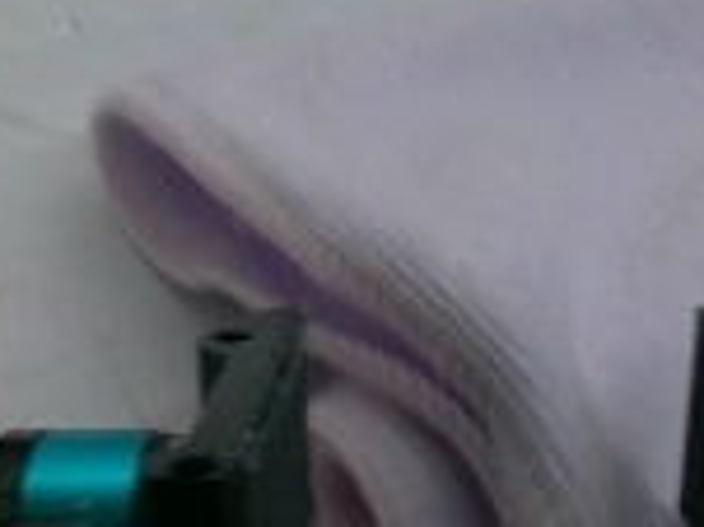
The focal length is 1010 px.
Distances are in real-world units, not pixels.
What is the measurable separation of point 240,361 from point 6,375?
0.056 metres

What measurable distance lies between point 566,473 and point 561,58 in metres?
0.121

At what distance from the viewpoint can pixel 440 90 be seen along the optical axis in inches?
7.22

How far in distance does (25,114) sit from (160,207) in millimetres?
39

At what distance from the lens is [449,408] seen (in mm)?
101

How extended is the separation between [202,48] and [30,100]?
1.23 inches

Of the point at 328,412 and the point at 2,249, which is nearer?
the point at 328,412

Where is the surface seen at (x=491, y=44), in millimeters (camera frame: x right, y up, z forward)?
(27, 41, 193)

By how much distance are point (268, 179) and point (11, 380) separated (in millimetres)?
44

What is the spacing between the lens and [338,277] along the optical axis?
0.109 meters

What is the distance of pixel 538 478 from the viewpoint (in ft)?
0.308

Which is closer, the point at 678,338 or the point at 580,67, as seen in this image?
the point at 678,338

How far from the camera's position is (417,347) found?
0.104m

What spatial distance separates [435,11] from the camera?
0.196 metres

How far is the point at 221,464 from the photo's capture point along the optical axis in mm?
72

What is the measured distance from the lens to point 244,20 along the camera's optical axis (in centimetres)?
18.5

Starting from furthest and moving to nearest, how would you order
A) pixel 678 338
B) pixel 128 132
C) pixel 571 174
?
1. pixel 571 174
2. pixel 678 338
3. pixel 128 132

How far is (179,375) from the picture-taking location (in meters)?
0.136

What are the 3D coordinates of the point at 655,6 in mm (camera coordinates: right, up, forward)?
(64, 53, 213)

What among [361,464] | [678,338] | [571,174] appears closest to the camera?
[361,464]

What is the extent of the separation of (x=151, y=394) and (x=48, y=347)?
0.015 meters

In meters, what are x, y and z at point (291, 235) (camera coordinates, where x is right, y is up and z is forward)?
(-0.007, 0.003, 0.115)
